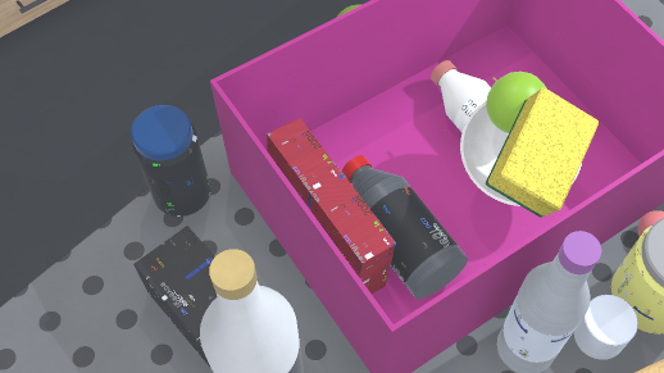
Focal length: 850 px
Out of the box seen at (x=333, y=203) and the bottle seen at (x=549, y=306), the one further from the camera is the box.
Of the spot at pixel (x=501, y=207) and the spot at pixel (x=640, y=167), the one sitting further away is the spot at pixel (x=501, y=207).
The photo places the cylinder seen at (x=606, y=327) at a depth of 810 millimeters.
